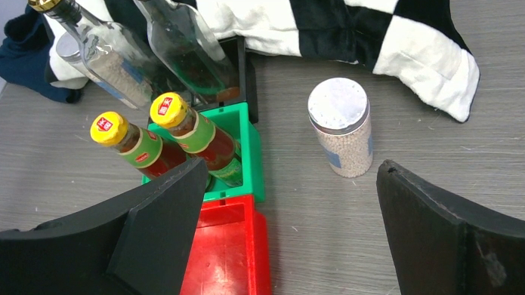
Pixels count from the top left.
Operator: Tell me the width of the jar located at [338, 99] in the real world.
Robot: Roughly 5.3cm.
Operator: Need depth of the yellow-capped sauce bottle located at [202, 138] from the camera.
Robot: Roughly 33.0cm.
